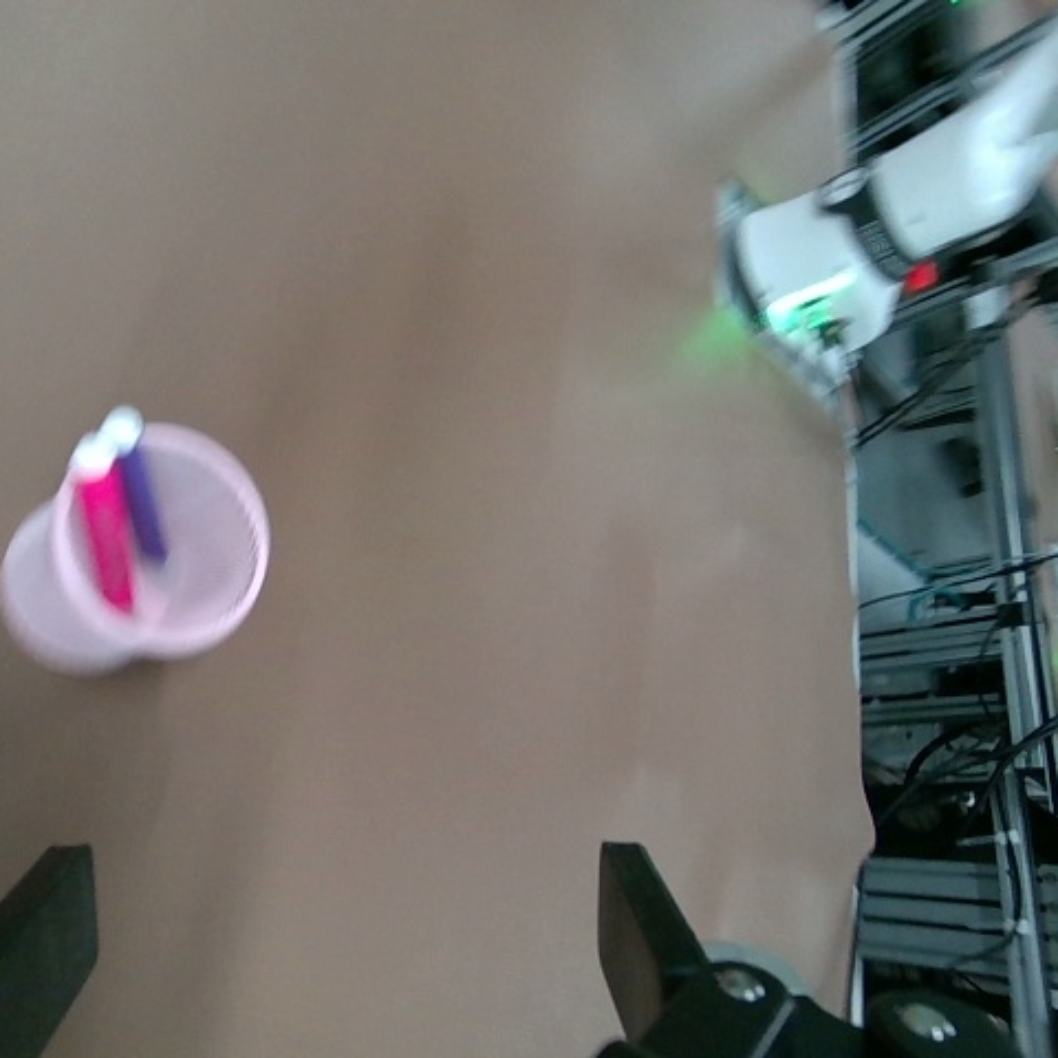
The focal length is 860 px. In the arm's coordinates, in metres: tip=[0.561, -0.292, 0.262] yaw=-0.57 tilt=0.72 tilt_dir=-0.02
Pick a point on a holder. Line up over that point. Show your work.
Holder: at (45, 624)
Spot straight below the gripper: (15, 814)
Offset right in the image ≈ 0.000 m
Offset up in the image ≈ 0.081 m
Image right, in the arm's axes = (cos(yaw), sin(yaw)) = (cos(-0.57), sin(-0.57)) = (0.842, -0.540)
Image up, in the arm's axes = (-sin(yaw), cos(yaw)) = (0.540, 0.842)
Move = offset right × image right + offset up × image up = 0.000 × (0.842, -0.540) + 0.081 × (0.540, 0.842) = (0.044, 0.068) m
Target = tip + move = (0.561, -0.292) + (0.044, 0.068) = (0.605, -0.224) m
Length of the move = √(0.044² + 0.068²) = 0.081 m
Lined up already (within 0.02 m)? 0.081 ≥ 0.02, so no
